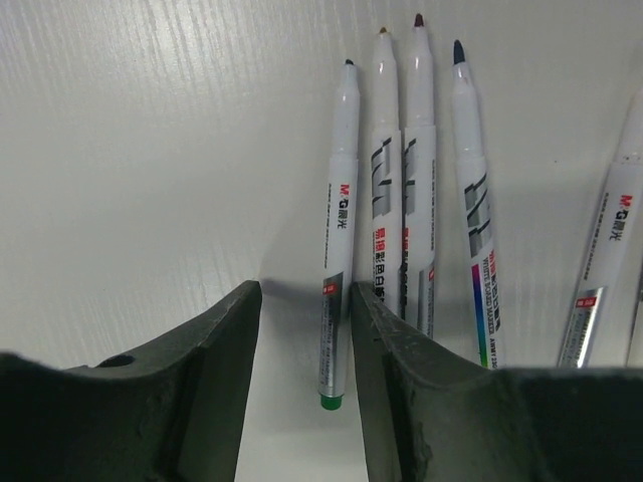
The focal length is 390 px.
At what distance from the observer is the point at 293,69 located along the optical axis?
5.09 inches

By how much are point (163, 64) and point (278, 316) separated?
3.94 inches

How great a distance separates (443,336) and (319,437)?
7.1cm

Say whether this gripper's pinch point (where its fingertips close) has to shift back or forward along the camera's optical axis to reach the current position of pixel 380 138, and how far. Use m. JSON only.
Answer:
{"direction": "back", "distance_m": 0.019}

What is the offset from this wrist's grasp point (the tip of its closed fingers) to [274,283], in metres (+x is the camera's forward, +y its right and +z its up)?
(0.003, -0.019, 0.003)

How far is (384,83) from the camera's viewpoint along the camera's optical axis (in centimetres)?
12.6

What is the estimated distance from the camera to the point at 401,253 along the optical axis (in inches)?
5.44

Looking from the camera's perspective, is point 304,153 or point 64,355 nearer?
point 304,153

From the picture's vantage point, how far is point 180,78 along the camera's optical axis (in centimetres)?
13.4

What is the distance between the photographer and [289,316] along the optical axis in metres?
0.155

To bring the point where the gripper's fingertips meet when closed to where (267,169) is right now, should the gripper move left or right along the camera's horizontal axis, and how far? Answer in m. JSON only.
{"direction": "left", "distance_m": 0.020}

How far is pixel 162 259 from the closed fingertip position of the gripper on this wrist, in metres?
0.065

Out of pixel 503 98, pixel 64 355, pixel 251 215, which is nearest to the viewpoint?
pixel 503 98

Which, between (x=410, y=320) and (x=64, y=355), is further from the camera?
(x=64, y=355)

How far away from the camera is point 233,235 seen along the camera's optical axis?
0.486 ft

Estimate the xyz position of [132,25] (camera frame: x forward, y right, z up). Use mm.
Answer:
(131, -63, 74)

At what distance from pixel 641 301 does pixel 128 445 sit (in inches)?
6.37

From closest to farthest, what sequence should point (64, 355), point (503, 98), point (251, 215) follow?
point (503, 98) → point (251, 215) → point (64, 355)

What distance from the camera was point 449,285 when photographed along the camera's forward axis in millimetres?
144

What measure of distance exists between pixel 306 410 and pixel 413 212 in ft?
0.314

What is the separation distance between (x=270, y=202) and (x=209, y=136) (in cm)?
3.2

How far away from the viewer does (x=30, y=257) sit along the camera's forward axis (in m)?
0.161

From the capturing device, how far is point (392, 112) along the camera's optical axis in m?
0.128

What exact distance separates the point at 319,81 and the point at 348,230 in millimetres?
51

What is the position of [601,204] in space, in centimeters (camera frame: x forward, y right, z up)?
(12.9, 9.4, 1.3)

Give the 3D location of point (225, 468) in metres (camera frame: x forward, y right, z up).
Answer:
(0.095, -0.023, -0.055)

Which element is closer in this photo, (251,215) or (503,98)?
(503,98)
